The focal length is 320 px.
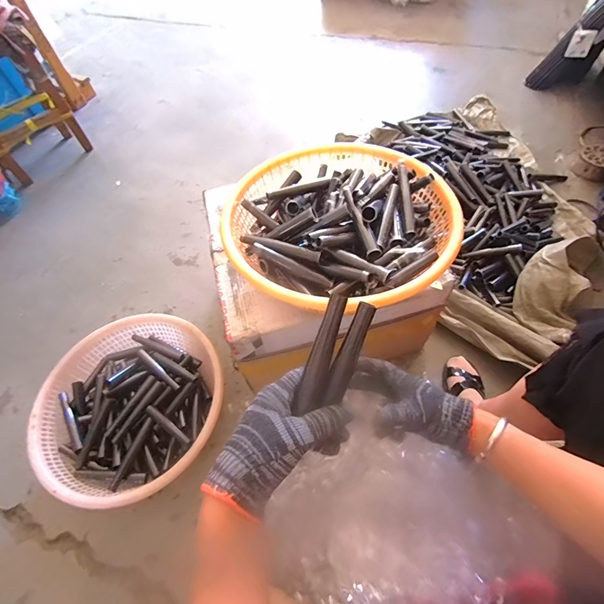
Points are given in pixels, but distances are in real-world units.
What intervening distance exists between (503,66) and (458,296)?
1.505 m

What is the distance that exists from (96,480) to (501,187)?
137.7 centimetres

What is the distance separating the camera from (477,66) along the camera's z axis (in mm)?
1644

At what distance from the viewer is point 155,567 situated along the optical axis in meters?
0.623

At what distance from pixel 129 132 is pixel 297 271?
63.34 inches

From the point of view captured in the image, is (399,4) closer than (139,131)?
No

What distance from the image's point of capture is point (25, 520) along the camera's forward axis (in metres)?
0.692

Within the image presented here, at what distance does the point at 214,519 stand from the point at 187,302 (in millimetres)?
815

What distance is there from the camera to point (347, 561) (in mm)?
504

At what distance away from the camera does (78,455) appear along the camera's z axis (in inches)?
26.85

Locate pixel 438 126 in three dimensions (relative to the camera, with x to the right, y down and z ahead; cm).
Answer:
(54.5, -70.0, 129.6)

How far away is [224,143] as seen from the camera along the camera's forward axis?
4.450ft

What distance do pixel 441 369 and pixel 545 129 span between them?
1334mm

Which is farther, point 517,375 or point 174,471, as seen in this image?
point 517,375

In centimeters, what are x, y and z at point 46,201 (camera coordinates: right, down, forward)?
(-102.2, -40.2, 130.1)

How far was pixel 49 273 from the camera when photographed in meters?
1.064

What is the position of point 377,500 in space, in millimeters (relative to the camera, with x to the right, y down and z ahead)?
(124, 324, 530)

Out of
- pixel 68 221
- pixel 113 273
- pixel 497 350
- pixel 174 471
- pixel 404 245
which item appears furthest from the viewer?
pixel 68 221

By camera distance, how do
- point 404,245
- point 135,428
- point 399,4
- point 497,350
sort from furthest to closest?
point 399,4 → point 497,350 → point 135,428 → point 404,245

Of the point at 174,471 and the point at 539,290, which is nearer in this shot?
the point at 174,471

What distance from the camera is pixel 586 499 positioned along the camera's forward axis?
30.6 centimetres

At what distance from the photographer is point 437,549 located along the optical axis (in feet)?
1.551

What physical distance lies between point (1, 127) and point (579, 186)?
2193mm
